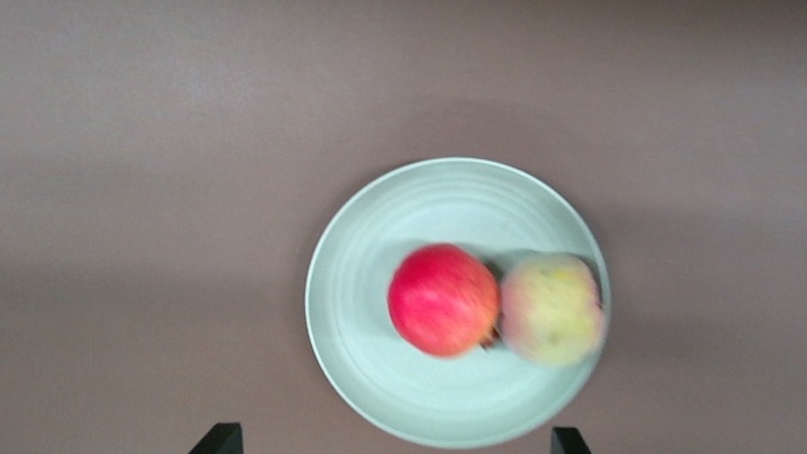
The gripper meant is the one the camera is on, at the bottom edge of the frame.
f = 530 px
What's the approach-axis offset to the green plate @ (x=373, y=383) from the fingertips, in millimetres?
Approx. 247 millimetres
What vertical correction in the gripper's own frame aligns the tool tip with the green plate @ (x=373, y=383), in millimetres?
Down 77 millimetres
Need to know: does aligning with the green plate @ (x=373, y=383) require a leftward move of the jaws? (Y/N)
Y
